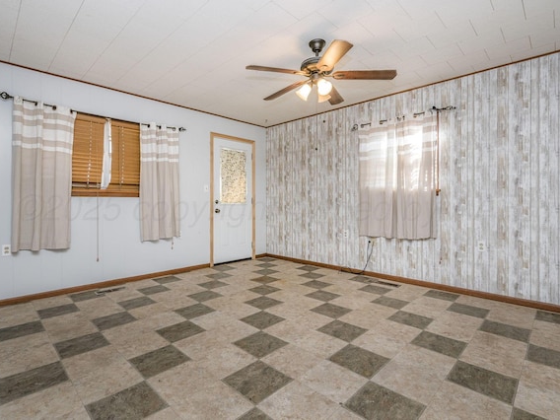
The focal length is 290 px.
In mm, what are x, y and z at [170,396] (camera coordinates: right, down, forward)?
(-656, 1110, 1688)

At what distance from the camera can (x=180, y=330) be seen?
2.57 meters

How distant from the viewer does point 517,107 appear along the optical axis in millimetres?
3422

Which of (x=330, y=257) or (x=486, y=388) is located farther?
(x=330, y=257)

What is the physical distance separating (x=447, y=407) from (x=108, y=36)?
396 centimetres

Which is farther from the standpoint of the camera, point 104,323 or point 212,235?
point 212,235

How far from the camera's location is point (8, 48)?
9.43 feet

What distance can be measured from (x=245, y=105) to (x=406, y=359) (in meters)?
4.10

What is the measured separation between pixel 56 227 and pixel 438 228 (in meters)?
4.91

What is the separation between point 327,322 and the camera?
2.80 meters

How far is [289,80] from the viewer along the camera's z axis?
12.3 feet

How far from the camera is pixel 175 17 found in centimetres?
246

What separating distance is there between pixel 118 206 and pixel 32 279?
131cm

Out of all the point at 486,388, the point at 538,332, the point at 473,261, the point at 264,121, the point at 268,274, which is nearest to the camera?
the point at 486,388

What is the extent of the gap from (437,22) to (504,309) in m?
3.03

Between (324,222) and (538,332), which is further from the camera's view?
(324,222)

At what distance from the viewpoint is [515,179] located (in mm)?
3445

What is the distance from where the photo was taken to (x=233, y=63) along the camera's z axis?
3.30 metres

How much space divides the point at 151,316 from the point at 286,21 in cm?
307

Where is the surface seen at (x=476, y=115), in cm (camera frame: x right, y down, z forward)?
(244, -117, 368)

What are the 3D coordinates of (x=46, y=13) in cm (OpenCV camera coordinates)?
(-199, -167, 237)

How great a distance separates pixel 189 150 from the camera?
486cm

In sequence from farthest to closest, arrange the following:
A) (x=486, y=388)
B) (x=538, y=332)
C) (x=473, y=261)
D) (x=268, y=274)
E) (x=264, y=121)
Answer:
(x=264, y=121) > (x=268, y=274) > (x=473, y=261) > (x=538, y=332) > (x=486, y=388)
